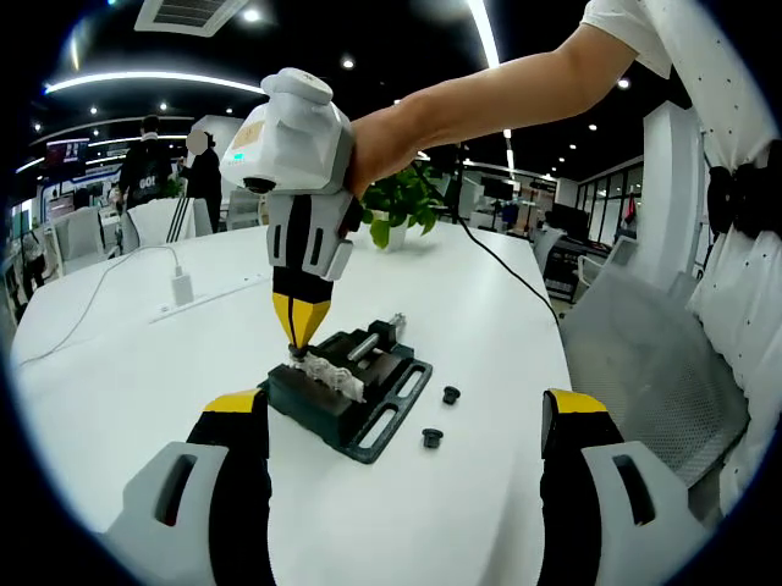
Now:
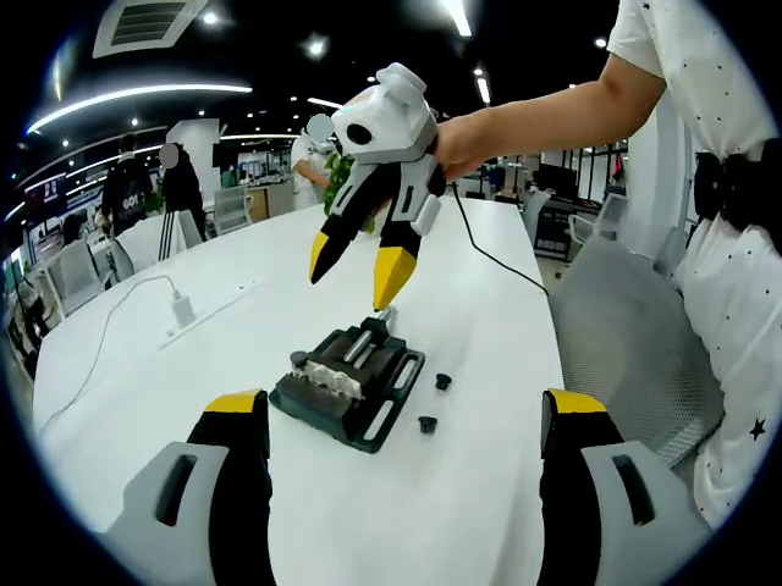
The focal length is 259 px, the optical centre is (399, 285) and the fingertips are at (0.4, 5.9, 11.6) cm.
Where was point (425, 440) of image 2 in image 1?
[428, 453]
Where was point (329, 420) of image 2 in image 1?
[323, 419]
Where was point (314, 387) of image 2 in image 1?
[311, 381]
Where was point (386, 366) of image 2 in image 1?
[391, 373]
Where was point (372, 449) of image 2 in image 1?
[367, 458]
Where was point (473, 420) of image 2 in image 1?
[478, 436]
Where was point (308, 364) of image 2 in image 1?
[307, 355]
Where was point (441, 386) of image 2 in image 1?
[449, 400]
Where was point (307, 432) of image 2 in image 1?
[298, 431]
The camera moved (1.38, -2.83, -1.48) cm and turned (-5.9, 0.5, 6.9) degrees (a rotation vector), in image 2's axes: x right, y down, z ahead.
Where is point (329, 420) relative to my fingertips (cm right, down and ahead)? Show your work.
Match in image 1: (323, 419)
Lens distortion: too large to triangulate
Depth by eye ≈ 19.7 cm
Right of the camera ≈ -6.1 cm
Down from the camera ≈ 11.8 cm
From the fingertips = (right, down, depth) − fingertips = (-6.1, 11.8, 19.7) − (0.4, 5.9, 11.6) = (-6.5, 5.9, 8.1) cm
Is that point where the fingertips would close? no
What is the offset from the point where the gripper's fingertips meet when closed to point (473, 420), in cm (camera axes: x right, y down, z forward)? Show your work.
Match in image 1: (478, 436)
Lens distortion: too large to triangulate
Depth by eye ≈ 23.1 cm
Right of the camera ≈ 7.6 cm
Down from the camera ≈ 13.9 cm
From the fingertips = (right, down, depth) − fingertips = (7.6, 13.9, 23.1) − (0.4, 5.9, 11.6) = (7.2, 8.0, 11.5) cm
Is that point where the fingertips would close? no
